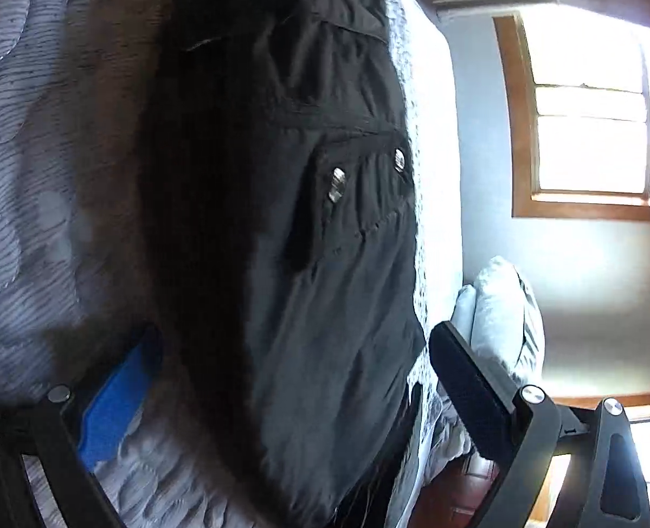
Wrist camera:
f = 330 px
Give the 3D distance separating the spot at <436, 169> and the spot at <234, 239>. Give it in centimeters. 95.6 cm
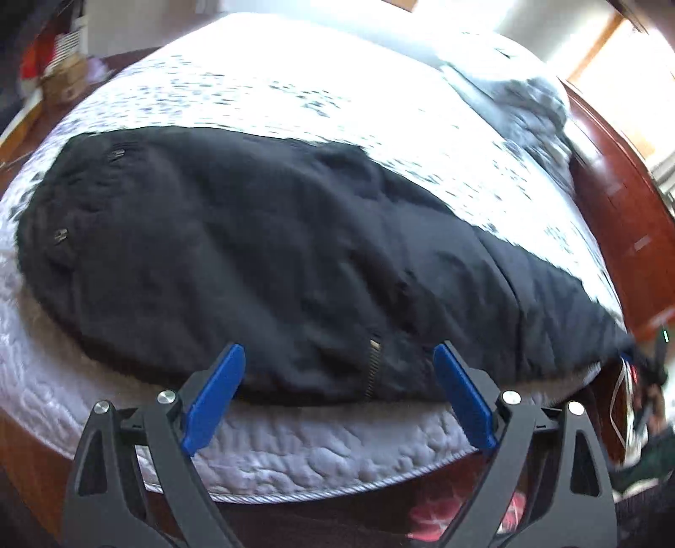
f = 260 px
Give the 3D distance separating the bed at pixel <295, 454> and the black pants at pixel <252, 253>. Give it in centimeters. 14.4 cm
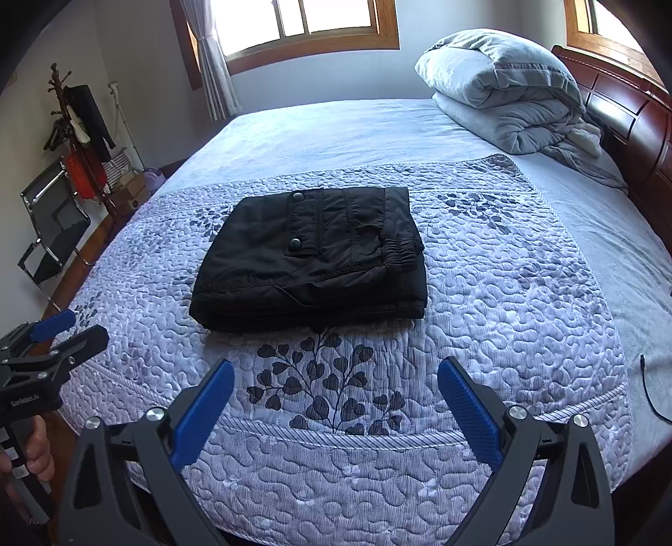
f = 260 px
Give the 3D distance separating the spot at <182, 320> and the spot at <183, 378>. Give it in centimeters. 10.7 cm
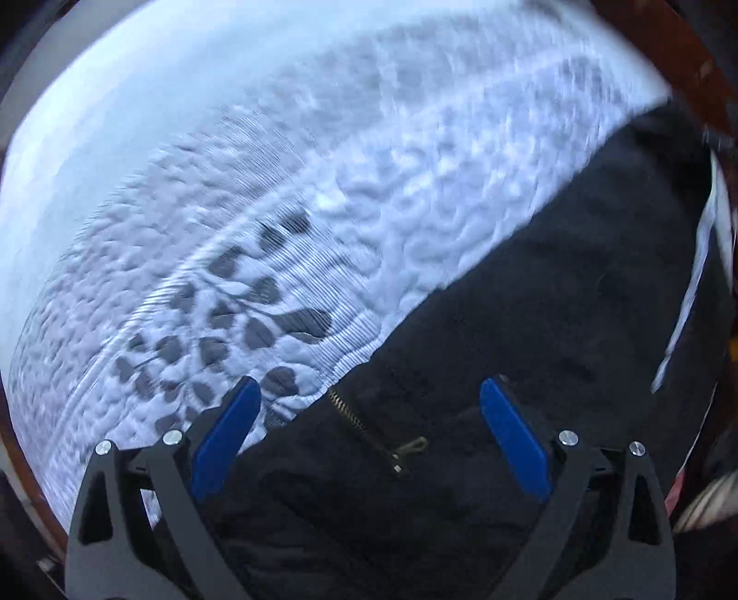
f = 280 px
Give the 3D distance separating the spot at <273, 459> and the brass zipper at pixel <364, 426>. Give it in centimeters. 5.8 cm
